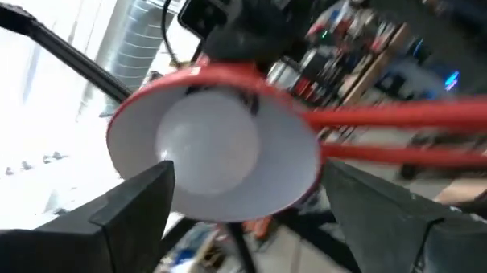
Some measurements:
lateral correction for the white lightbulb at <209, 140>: left
